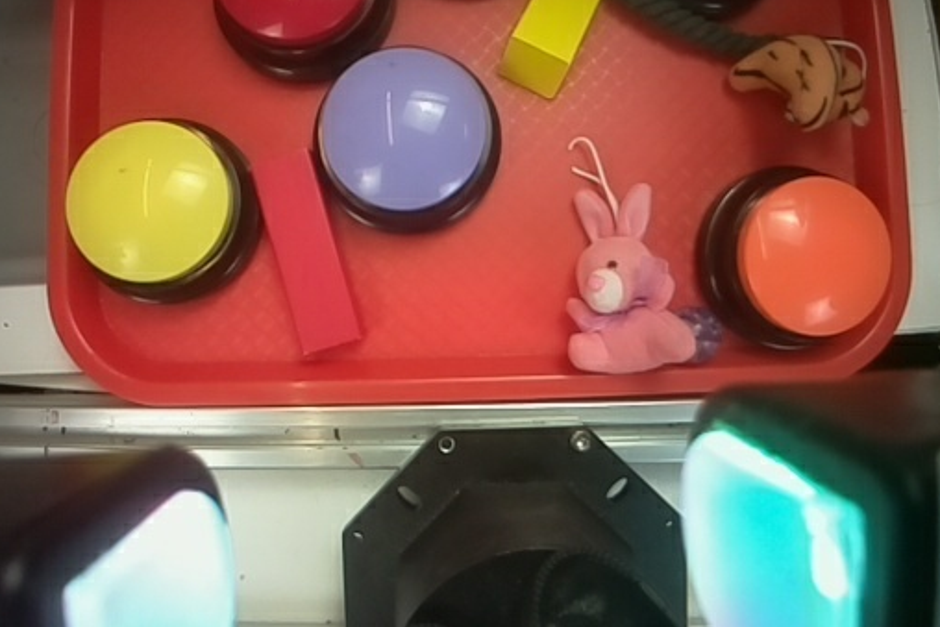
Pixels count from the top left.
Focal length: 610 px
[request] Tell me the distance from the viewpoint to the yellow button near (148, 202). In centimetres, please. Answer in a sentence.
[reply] The yellow button near (148, 202) sits 26 cm from the camera.
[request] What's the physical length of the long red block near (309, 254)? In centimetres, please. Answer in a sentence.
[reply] Measured along its longest side, the long red block near (309, 254) is about 9 cm.
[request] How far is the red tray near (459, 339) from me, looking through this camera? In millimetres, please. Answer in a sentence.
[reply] The depth of the red tray near (459, 339) is 289 mm.
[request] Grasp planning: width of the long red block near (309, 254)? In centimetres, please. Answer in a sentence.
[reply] The long red block near (309, 254) is approximately 3 cm in width.
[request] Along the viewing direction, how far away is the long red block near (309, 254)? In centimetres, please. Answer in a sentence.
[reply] Along the camera's viewing axis, the long red block near (309, 254) is 28 cm out.
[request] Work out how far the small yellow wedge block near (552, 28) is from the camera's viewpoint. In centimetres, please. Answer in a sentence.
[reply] Relative to the camera, the small yellow wedge block near (552, 28) sits at a depth of 28 cm.
